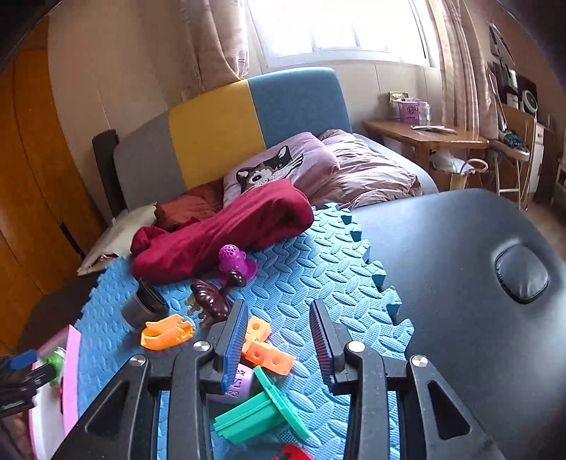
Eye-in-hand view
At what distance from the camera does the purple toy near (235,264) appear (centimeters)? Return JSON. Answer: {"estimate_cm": 27.2}
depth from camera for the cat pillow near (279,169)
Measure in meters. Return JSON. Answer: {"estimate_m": 0.622}
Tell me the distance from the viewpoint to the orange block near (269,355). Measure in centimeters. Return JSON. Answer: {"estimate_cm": 17.4}
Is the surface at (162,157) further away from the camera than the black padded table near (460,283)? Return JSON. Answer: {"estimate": true}
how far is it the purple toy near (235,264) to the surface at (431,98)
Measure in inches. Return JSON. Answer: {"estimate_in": 60.9}
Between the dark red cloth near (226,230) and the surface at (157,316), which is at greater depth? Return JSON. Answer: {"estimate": "dark red cloth near (226,230)"}
